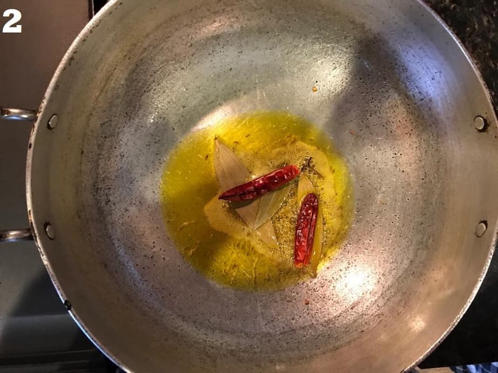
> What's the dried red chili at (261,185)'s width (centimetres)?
1.1 centimeters
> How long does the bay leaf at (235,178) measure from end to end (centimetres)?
7.5 centimeters
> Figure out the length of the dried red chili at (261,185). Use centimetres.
5.0 centimeters
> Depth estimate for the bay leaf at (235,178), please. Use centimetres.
41.2 centimeters
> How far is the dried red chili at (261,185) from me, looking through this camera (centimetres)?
40.7 centimeters
